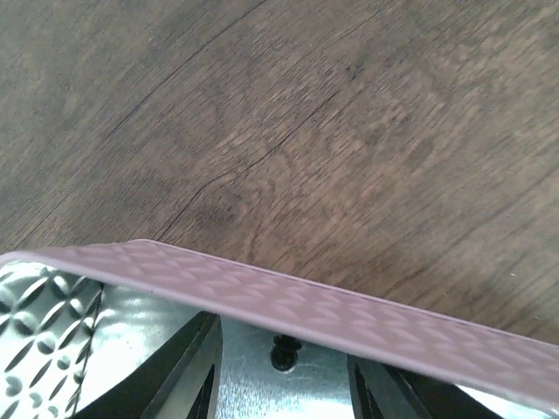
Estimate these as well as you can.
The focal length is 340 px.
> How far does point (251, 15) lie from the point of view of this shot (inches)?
around 5 in
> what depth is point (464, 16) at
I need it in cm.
around 11 cm
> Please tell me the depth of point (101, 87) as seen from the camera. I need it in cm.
around 13 cm
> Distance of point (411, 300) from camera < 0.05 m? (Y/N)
N
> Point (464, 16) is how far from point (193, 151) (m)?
around 0.10 m
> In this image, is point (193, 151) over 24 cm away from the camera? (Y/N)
N
